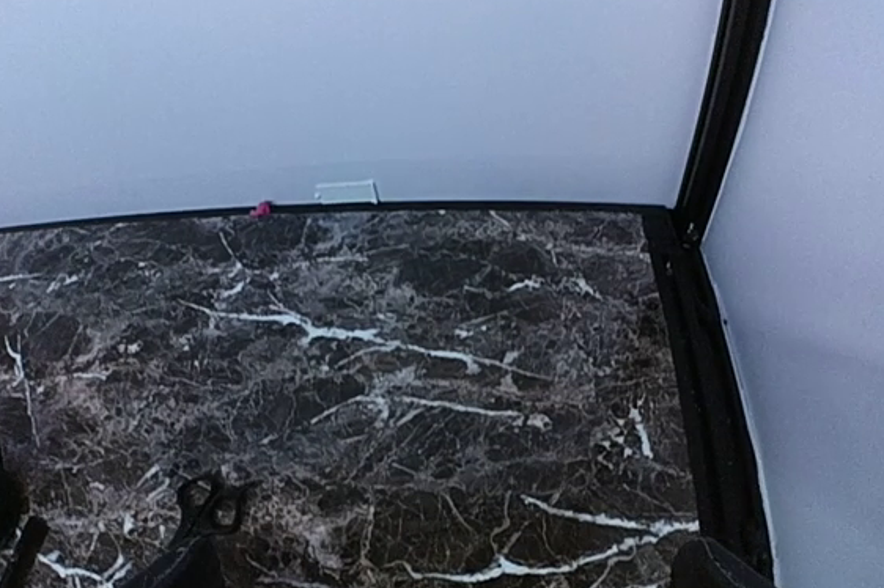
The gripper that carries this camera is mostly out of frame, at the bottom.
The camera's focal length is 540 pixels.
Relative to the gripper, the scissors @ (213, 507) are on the left.
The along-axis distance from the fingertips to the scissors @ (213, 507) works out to 17.1 cm.
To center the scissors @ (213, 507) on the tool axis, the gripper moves 15.7 cm to the left and 17.6 cm down.
